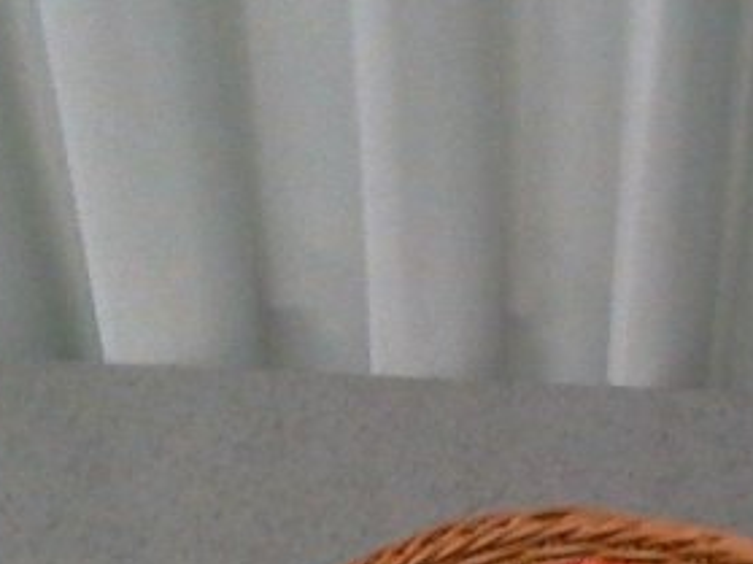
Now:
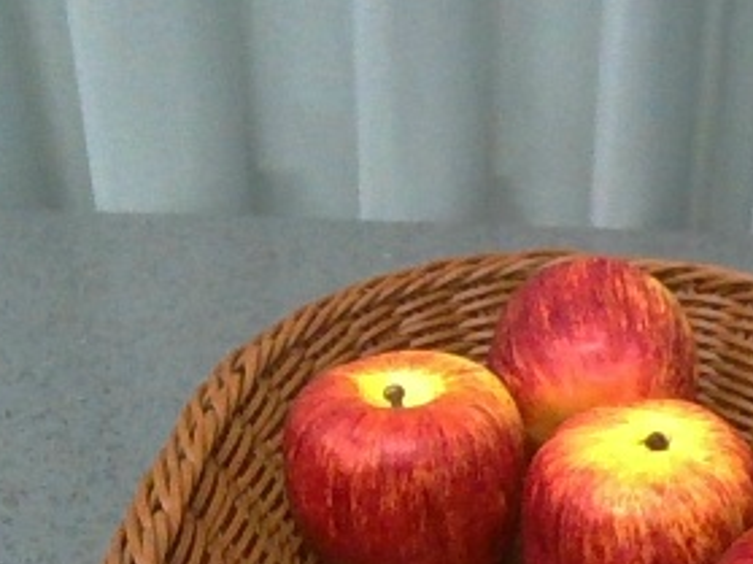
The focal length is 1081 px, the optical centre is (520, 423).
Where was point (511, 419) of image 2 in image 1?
out of view
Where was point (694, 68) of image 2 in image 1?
[718, 225]
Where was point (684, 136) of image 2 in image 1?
[706, 292]
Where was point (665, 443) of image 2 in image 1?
out of view
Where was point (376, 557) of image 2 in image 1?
out of view
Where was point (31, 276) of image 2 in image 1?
[32, 454]
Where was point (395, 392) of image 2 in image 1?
out of view
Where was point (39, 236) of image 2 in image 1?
[43, 395]
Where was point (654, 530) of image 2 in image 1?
out of view
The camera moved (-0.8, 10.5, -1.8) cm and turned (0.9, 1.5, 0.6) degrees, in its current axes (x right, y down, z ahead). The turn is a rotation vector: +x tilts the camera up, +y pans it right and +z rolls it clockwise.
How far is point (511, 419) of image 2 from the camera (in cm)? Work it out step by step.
In image 1: out of view, so can't triangulate
Estimated depth ~ 30.5 cm
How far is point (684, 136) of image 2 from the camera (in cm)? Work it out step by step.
In image 1: (706, 292)
Lens distortion: small
Without the rotation = (706, 292) rotated by (-0.9, -1.5, -0.6) degrees = (675, 308)
Shift in y = 308 - 136 = 172 px
Pixels from centre = 308 - 423 = -115 px
Depth = (focal length * move down - pixels from centre * move ahead) / shift = (1081 * 10.5 - (-115) * (-1.8)) / 172 = (11350.5 - 207) / 172 = 11143.5 / 172 = 64.8 cm
